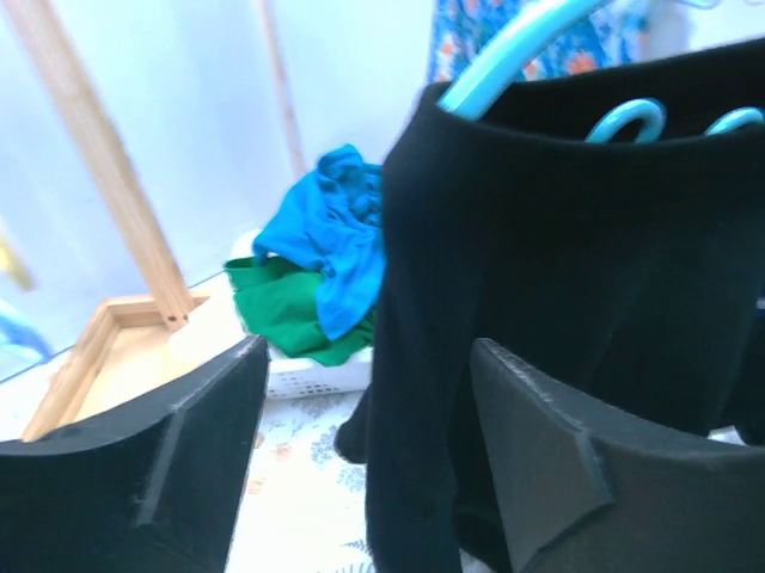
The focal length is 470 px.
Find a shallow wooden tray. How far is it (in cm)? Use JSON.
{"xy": [121, 358], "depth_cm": 64.3}
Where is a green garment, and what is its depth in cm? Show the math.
Position in the image: (275, 293)
Edges: (273, 343), (318, 272)
Apparent size = √((318 − 273)² + (343 − 272)²) = 84 px
Physical size ≈ 8.7 cm
Distance = focal length × physical size ÷ apparent size = 470 × 8.7 ÷ 84 = 48.7 cm
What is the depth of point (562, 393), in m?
0.096
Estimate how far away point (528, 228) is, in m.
0.136
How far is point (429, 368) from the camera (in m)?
0.155
